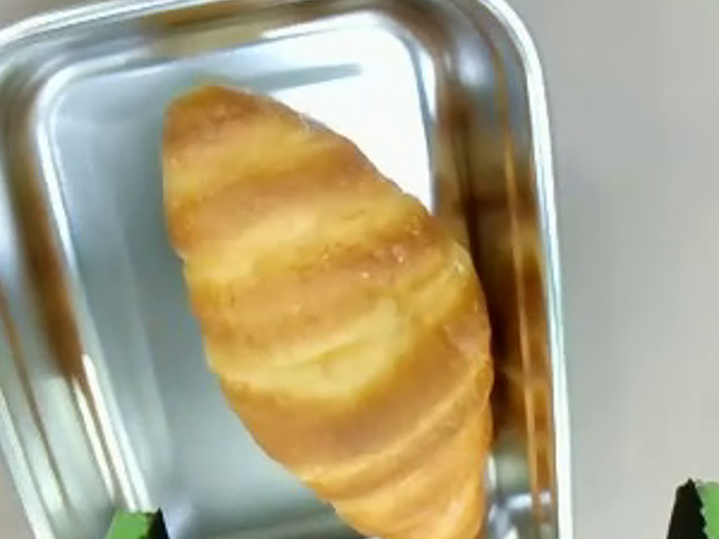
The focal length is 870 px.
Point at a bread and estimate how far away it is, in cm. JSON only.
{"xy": [336, 300], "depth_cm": 18.9}
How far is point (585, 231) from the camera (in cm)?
24.4
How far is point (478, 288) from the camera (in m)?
0.209
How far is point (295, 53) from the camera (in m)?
0.208
